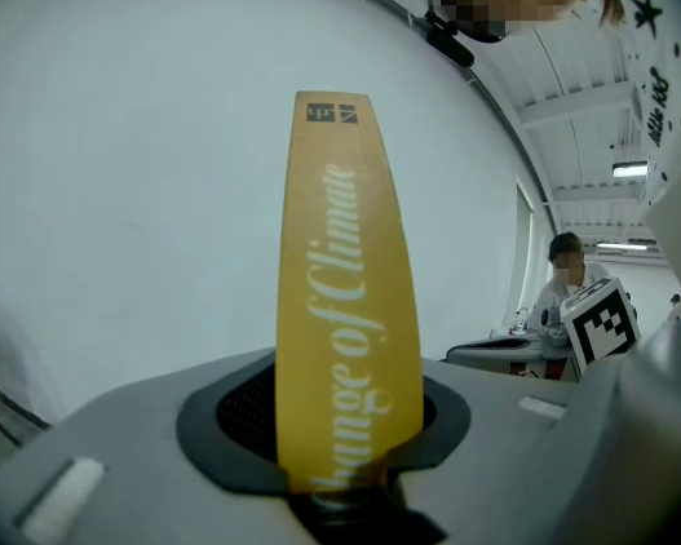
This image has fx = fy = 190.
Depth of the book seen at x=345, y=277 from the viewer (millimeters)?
76 mm.
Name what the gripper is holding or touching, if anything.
A yellow book
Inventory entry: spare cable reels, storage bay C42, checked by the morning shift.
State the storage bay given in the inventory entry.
The storage bay is C42.
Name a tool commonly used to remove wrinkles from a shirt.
A clothes iron
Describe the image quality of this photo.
The image is slightly soft and hazy, with wide-angle distortion and pixelated faces.
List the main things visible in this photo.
Yellow book, grey and black gripper parts, people, white box with black marker, white wall, ceiling lights
